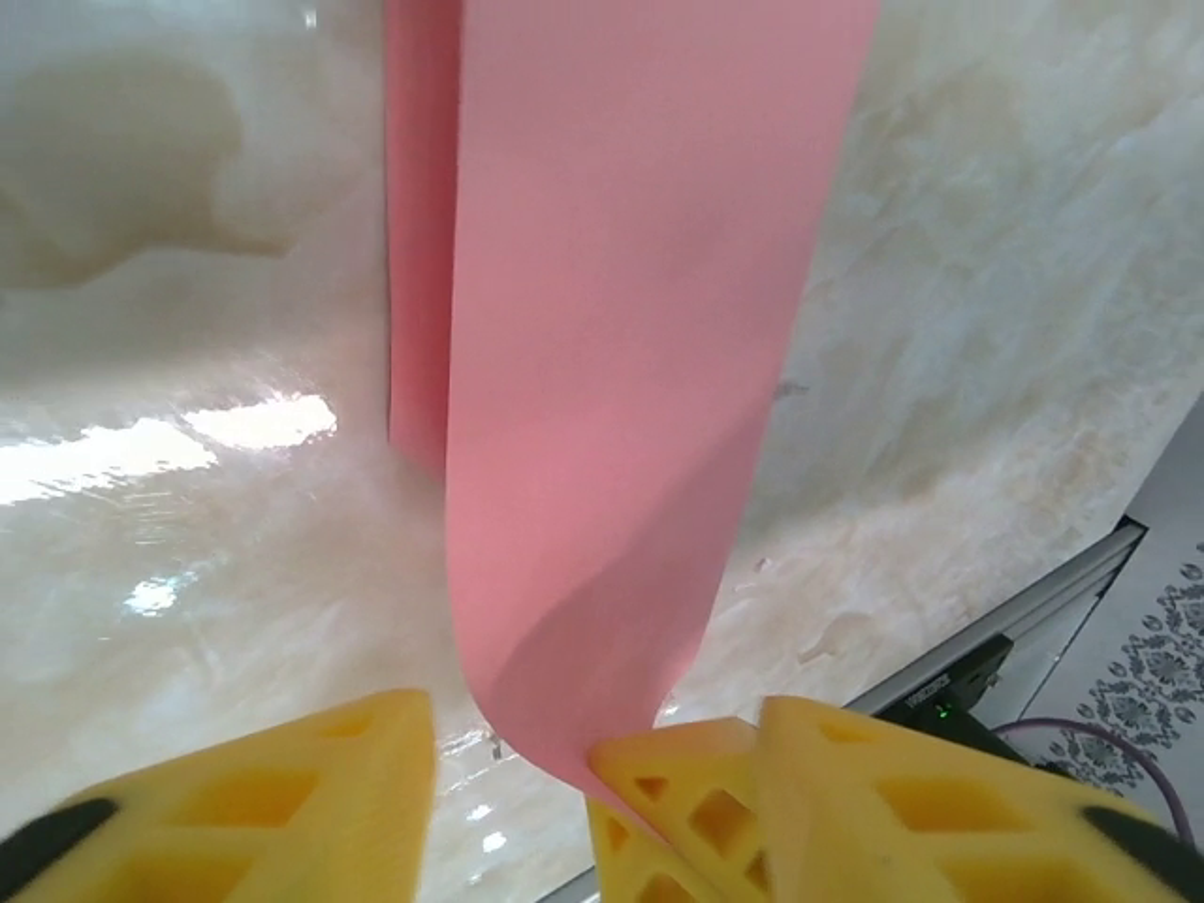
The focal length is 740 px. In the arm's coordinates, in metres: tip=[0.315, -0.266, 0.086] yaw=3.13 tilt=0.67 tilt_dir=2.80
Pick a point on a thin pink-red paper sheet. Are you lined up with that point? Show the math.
Thin pink-red paper sheet: pixel (646, 142)
Going straight down, the gripper lands at: (374, 460)
Error right in the image ≈ 0.057 m
Error up in the image ≈ 0.049 m
Image right, in the arm's axes = (cos(yaw), sin(yaw)) = (cos(3.13), sin(3.13)) = (-1.000, 0.012)
Image up, in the arm's axes = (-sin(yaw), cos(yaw)) = (-0.012, -1.000)
Move = error right × image right + error up × image up = 0.057 × (-1.000, 0.012) + 0.049 × (-0.012, -1.000) = (-0.058, -0.048) m
Goal = tip + move = (0.315, -0.266) + (-0.058, -0.048) = (0.257, -0.314) m
Distance to move = √((-0.058)² + (-0.048)²) = 0.075 m
Lined up (within 0.02 m)? 0.075 ≥ 0.02, so no
